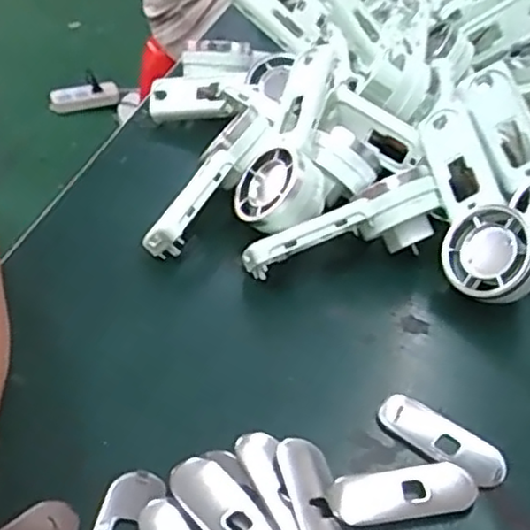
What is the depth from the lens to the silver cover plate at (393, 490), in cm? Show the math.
Opposite edges: (328, 505), (475, 483)
True span parallel to the image plane ≈ 5.0 cm
Span in the image = √((475 − 328)² + (505 − 483)²) = 149 px
Focal length ≈ 690 px
Depth = focal length × true span / span in the image = 690 × 5.0 / 149 = 23.2 cm
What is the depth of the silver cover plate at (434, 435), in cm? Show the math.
Opposite edges: (381, 404), (505, 477)
True span parallel to the image plane ≈ 5.3 cm
Span in the image = √((505 − 381)² + (477 − 404)²) = 144 px
Depth = focal length × true span / span in the image = 690 × 5.3 / 144 = 25.4 cm
